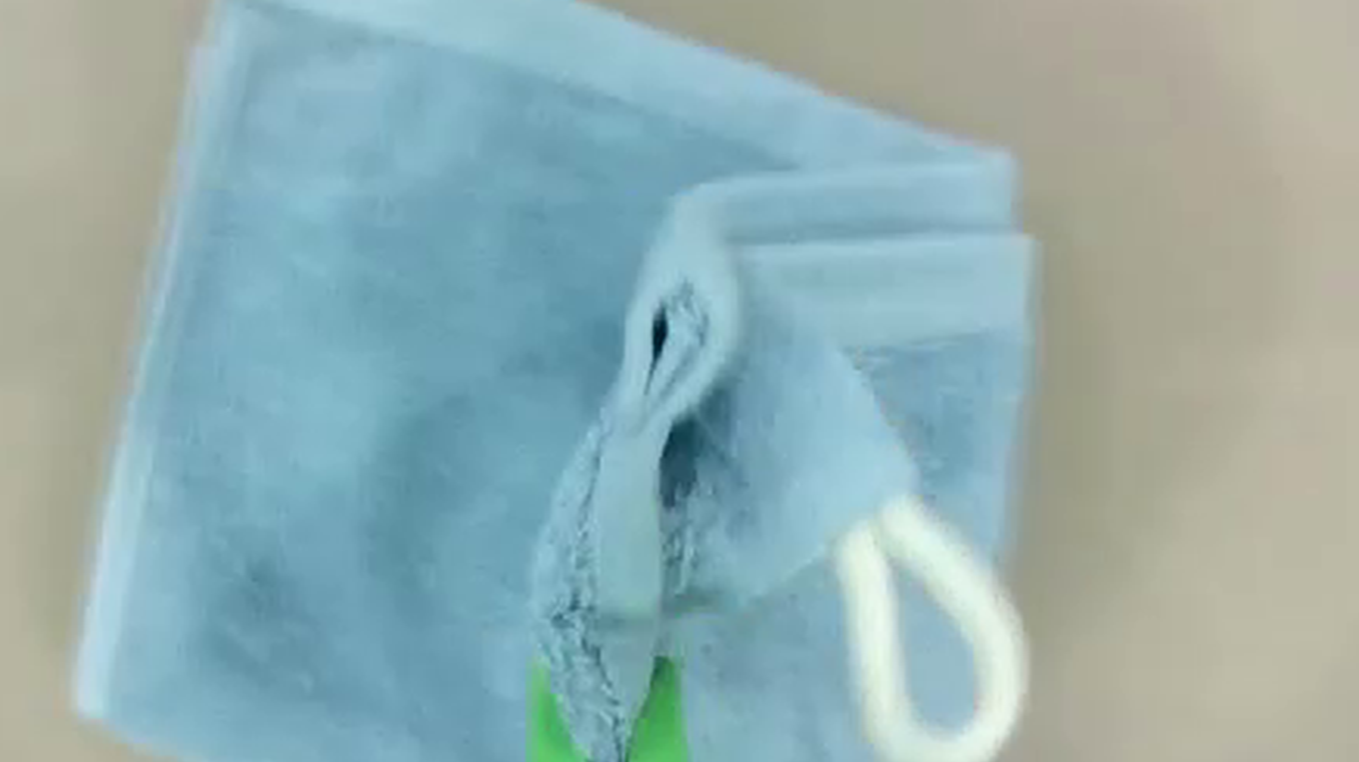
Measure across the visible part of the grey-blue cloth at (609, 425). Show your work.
True size ≈ 19.7 cm
Endpoints: (145, 331), (1004, 506)
Size in pixels = √((1004 - 145)² + (506 - 331)²) = 877 px
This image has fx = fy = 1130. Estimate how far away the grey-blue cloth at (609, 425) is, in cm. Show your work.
Distance = focal length · true size / size in pixels = 1130 · 19.7 / 877 = 25.4 cm
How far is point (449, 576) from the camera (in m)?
0.244
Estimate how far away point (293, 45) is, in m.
0.227
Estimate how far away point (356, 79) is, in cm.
22.9
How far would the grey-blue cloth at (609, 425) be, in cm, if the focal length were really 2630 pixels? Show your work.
Distance = focal length · true size / size in pixels = 2630 · 19.7 / 877 = 59.1 cm
